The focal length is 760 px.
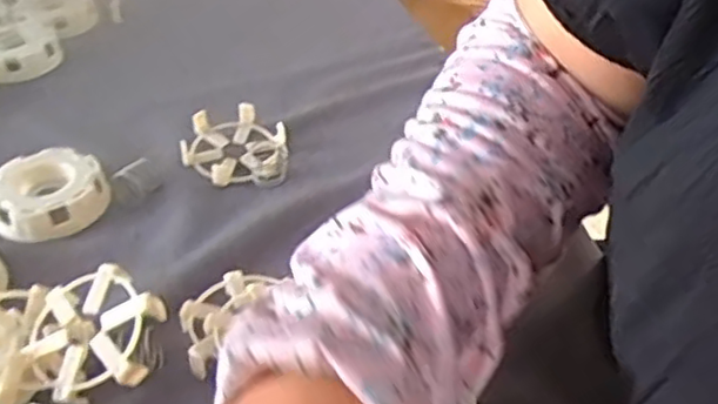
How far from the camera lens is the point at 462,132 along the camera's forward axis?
1.030ft

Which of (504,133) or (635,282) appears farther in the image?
(504,133)

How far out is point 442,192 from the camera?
0.280 m

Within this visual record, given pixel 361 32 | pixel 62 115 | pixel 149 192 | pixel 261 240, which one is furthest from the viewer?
pixel 361 32

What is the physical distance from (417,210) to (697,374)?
0.351 ft

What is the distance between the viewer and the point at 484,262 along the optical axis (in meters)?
0.274

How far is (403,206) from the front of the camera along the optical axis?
0.279 metres

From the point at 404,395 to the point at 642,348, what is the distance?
0.244 ft

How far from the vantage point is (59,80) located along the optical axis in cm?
58.3

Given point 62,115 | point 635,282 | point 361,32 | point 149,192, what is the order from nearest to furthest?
point 635,282, point 149,192, point 62,115, point 361,32

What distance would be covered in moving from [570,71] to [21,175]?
322 mm

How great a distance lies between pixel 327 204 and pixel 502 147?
6.09 inches

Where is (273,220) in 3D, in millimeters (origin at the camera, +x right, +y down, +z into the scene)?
(-48, 10, 431)

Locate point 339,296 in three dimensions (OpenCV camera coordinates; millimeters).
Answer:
(-6, 30, 245)

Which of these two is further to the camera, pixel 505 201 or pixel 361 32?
pixel 361 32

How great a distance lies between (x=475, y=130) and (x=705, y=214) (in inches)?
4.38

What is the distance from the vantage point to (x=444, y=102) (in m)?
0.333

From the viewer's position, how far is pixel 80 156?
18.47 inches

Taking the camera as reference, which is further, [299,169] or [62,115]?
[62,115]

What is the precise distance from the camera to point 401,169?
30.0 centimetres

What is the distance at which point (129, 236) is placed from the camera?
441mm

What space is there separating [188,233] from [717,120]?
0.963ft

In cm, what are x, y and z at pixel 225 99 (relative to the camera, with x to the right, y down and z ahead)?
(-9.7, -7.4, 55.4)
